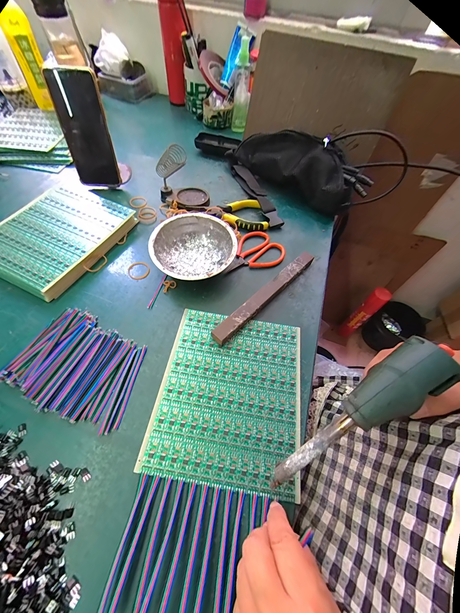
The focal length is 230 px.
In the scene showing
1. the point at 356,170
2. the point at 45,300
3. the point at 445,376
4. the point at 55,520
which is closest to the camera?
the point at 445,376

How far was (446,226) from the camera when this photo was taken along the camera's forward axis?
28.32 inches

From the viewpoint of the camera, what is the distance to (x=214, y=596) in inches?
7.40

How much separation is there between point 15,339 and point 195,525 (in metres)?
0.300

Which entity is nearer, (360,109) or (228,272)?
(228,272)

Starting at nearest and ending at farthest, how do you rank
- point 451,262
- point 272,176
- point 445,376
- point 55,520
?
1. point 445,376
2. point 55,520
3. point 272,176
4. point 451,262

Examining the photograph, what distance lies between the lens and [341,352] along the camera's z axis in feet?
3.626

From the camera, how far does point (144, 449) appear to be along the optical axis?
24.2cm

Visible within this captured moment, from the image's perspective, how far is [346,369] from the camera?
1.496 ft

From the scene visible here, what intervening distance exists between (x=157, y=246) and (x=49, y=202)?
22.5cm

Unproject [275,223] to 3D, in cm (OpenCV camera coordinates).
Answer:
(8.4, -15.6, 43.9)

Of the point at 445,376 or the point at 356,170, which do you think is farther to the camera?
the point at 356,170

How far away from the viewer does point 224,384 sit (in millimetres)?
284

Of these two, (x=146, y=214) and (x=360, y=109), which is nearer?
(x=146, y=214)

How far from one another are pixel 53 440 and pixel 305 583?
0.828 feet

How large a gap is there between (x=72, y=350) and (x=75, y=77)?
41.7 centimetres

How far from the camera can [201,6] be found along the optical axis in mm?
591

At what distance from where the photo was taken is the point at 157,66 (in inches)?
27.99

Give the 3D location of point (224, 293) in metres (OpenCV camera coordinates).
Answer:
(-0.008, -0.020, 0.364)

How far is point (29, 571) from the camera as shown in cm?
18.9

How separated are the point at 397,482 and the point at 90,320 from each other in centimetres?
36.7

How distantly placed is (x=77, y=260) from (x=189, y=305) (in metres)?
0.178

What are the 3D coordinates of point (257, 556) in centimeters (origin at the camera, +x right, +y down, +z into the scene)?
(2.0, 18.2, 17.1)
